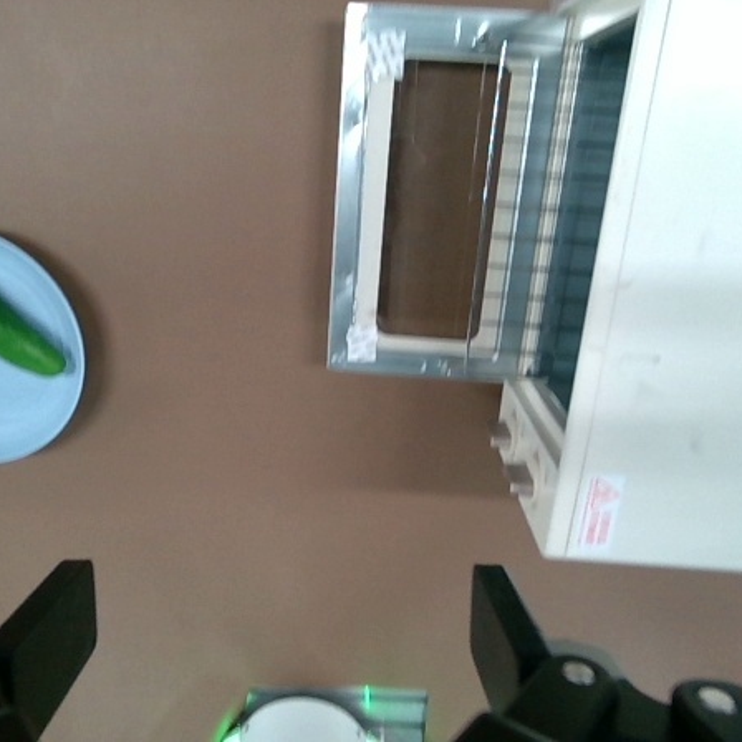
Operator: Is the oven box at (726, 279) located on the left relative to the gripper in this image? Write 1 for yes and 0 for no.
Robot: 0
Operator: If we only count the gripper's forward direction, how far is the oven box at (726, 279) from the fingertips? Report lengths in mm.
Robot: Still 207 millimetres.
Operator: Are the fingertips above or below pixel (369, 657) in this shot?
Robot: The fingertips appear above pixel (369, 657) in the shot.
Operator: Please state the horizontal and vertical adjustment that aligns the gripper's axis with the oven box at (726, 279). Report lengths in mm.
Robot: Shift 225 millimetres right and 64 millimetres up.
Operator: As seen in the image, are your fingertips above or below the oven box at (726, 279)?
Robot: The fingertips appear below the oven box at (726, 279) in the image.
